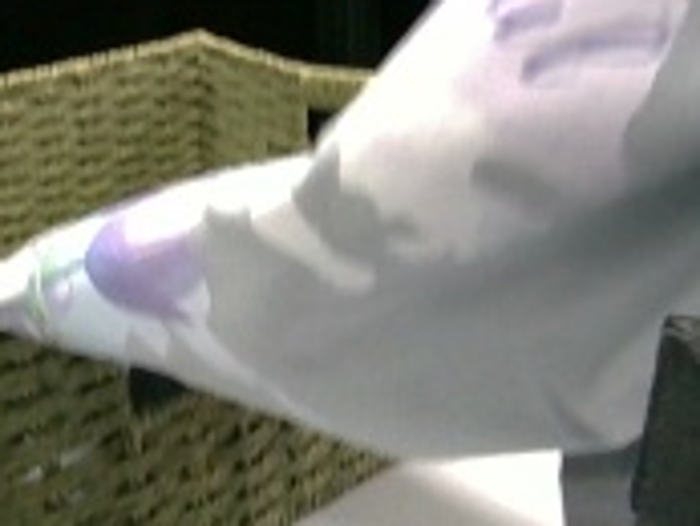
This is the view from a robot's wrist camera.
[INFO] distance camera to point (99, 325): 162 mm.
[INFO] depth of point (58, 115): 467 mm.
[INFO] point (99, 236) distance to camera: 160 mm.
[INFO] farthest of point (176, 467) and point (171, 111): Point (171, 111).
[INFO] farthest of point (62, 503) and point (366, 147): Point (62, 503).
[INFO] true distance point (366, 147) to point (176, 467): 161 mm.
[INFO] real distance point (171, 111) to point (99, 325): 378 mm.
